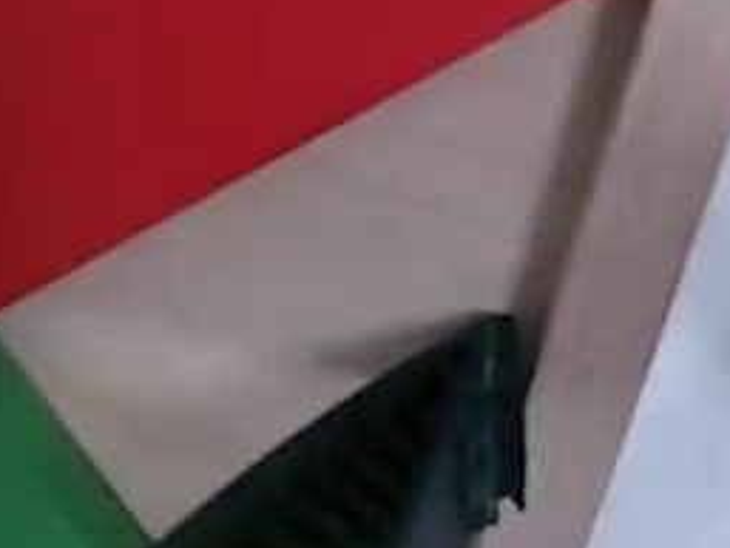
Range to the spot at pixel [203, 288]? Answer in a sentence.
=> The spot at pixel [203, 288] is at a depth of 5.1 inches.
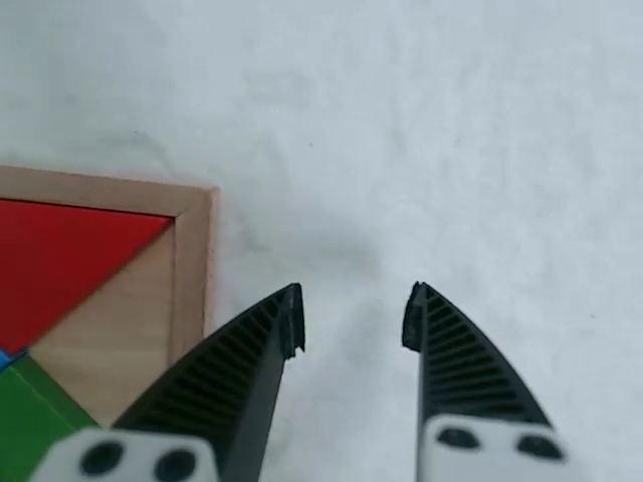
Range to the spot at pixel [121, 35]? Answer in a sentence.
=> The spot at pixel [121, 35] is at a depth of 5.2 inches.
